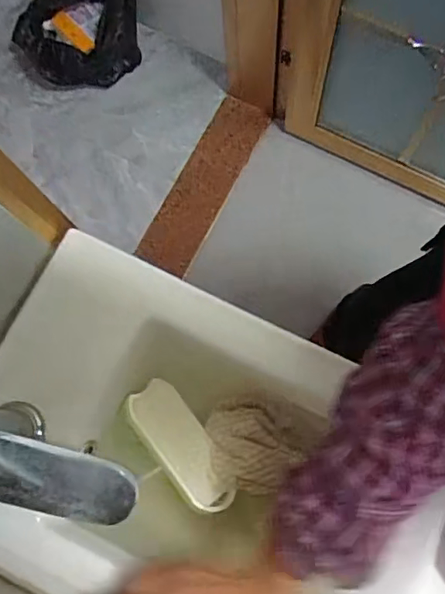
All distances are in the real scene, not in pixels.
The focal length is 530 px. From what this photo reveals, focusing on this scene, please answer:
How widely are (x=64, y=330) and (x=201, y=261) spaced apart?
0.746m

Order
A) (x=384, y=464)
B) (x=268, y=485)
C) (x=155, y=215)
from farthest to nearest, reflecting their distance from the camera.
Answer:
(x=155, y=215) → (x=268, y=485) → (x=384, y=464)

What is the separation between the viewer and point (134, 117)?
135.4 cm

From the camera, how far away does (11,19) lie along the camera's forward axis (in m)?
1.270

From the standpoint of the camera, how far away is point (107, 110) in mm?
1373

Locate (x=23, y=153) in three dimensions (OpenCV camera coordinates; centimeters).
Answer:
(-46.7, -34.0, 128.9)

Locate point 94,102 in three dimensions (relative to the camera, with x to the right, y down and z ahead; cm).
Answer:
(-32.2, -49.6, 137.1)

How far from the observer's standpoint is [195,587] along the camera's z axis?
17.28 inches

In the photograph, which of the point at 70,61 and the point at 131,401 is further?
the point at 70,61

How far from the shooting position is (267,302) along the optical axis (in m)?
1.317

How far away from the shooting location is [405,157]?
46.18 inches

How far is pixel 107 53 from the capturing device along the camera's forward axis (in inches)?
52.29

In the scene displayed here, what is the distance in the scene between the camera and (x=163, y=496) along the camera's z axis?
619mm

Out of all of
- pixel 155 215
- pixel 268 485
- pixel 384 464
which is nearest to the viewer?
pixel 384 464

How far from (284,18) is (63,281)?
31.56 inches

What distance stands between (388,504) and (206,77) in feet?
4.007

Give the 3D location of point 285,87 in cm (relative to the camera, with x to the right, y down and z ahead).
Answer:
(15.1, -49.2, 122.9)

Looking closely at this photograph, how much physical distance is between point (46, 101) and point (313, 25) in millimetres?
709

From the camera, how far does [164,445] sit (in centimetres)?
54.0

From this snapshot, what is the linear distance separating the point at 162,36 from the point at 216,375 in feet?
3.427

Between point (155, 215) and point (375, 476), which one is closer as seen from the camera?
point (375, 476)

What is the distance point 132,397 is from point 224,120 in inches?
38.98
